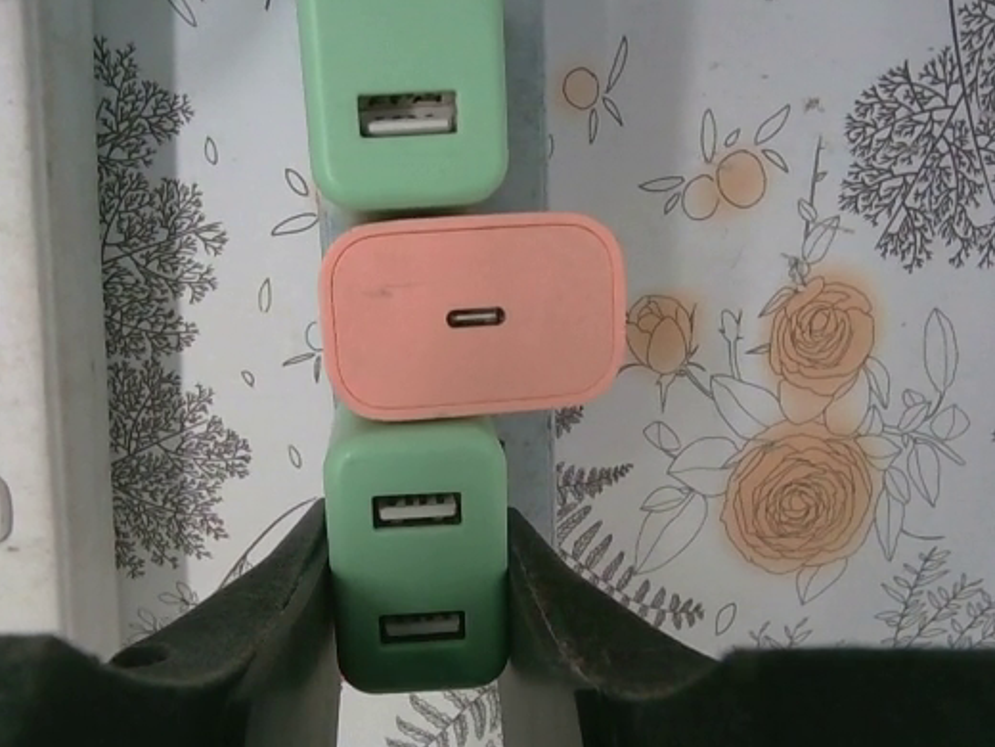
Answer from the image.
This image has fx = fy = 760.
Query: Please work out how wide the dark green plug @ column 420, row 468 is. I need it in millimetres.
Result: That'd be about 26 mm.
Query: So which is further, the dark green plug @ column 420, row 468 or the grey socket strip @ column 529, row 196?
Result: The grey socket strip lies farther out.
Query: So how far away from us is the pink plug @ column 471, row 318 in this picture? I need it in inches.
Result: That's 4.2 in.
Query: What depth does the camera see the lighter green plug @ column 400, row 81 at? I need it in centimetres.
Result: Approximately 9.5 cm.
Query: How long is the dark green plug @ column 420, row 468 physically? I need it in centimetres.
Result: close to 4.1 cm
